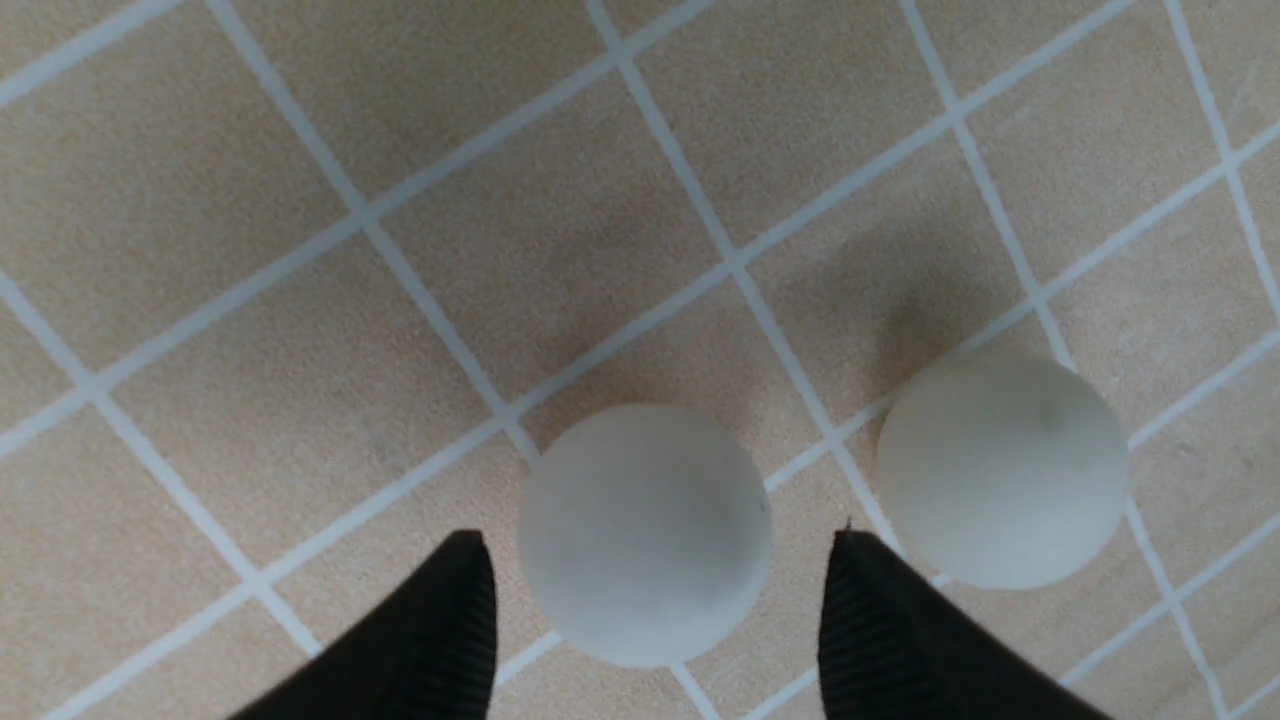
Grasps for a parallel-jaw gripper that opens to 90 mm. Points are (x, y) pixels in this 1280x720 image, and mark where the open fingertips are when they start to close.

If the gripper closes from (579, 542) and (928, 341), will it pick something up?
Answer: No

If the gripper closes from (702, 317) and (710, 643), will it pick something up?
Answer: Yes

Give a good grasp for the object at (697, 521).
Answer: [[466, 604], [772, 392]]

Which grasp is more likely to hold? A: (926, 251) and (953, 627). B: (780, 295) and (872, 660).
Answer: A

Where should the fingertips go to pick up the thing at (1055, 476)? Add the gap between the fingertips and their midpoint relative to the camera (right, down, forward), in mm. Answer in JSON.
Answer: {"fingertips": [[875, 595], [1032, 293]], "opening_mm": 61, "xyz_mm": [55, 14, 162]}

